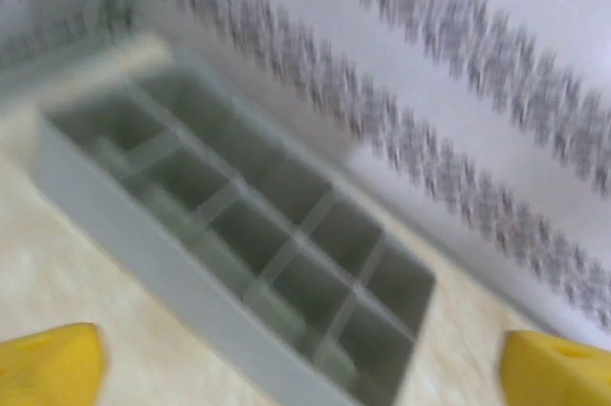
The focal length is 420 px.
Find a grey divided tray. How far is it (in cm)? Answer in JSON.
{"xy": [264, 258], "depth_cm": 35.9}
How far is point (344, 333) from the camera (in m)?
0.344
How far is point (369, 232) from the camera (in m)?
0.383
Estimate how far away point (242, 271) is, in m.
0.360
